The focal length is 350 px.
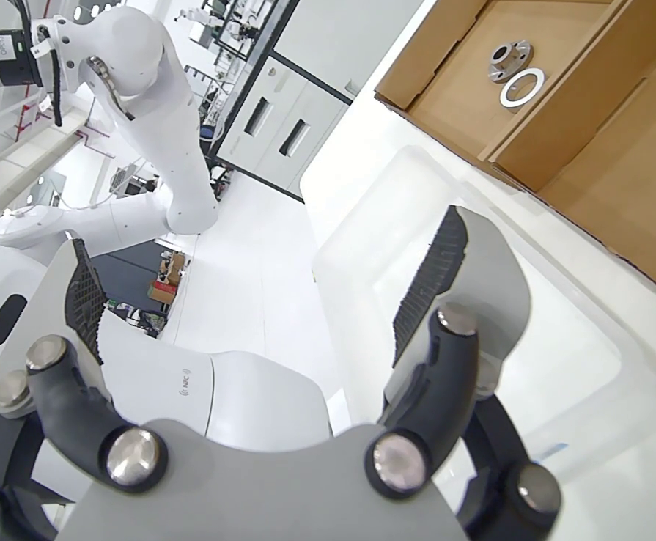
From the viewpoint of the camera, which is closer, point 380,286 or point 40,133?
point 380,286

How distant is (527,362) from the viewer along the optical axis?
1.058 ft

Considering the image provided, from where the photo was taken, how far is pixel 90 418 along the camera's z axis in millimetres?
61

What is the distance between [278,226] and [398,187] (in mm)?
2755

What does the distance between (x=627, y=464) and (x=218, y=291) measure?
3.846 m

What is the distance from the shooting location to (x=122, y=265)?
4811 mm

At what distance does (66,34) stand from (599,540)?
1.949 feet

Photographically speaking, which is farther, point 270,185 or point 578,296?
point 270,185

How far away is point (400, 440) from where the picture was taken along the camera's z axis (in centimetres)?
6.5

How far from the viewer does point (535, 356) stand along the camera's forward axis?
0.319 metres

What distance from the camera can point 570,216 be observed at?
328 mm

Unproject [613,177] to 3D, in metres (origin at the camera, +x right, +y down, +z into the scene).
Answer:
(0.236, -0.076, 0.308)

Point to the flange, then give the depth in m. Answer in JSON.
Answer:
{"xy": [511, 60], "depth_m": 0.427}

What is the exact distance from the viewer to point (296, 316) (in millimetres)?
2275

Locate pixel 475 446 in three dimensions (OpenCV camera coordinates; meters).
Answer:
(0.032, 0.039, 0.087)

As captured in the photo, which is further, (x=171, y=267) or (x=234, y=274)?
(x=171, y=267)

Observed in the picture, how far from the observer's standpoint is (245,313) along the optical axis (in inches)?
120.71

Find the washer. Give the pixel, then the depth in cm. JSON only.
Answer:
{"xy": [522, 87], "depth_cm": 40.8}

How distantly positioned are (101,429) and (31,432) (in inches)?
1.12
